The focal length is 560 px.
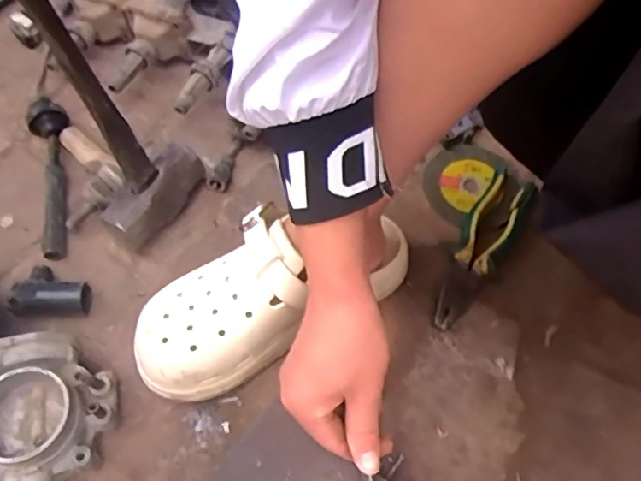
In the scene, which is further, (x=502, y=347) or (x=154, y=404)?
(x=502, y=347)

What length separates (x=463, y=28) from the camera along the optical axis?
281 millimetres

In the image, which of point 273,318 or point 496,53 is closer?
point 496,53

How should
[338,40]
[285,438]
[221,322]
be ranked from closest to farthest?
1. [338,40]
2. [285,438]
3. [221,322]

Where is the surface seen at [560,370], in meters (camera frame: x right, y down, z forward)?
(0.215, 0.116, 0.506)

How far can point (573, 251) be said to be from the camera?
13.13 inches

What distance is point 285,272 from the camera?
0.434 m

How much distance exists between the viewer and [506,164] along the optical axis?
2.024 ft

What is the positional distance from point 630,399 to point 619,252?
0.826 feet

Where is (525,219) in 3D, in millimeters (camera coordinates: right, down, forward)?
(206, -21, 566)

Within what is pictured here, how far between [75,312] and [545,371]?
1.380ft

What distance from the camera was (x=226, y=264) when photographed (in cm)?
47.6

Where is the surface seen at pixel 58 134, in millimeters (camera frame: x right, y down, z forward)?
(-270, -109, 581)

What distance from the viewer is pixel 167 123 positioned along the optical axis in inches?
24.34

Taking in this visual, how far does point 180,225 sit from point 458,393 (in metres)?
0.303

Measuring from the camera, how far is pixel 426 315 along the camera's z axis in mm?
522

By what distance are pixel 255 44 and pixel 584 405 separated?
1.319 ft

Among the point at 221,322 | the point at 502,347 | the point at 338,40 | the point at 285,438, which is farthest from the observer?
the point at 502,347

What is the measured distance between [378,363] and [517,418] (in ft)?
0.640

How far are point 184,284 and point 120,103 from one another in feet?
0.833

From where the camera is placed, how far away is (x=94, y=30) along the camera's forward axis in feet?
2.101

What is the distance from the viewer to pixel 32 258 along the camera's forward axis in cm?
52.9

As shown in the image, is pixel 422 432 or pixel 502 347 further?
pixel 502 347
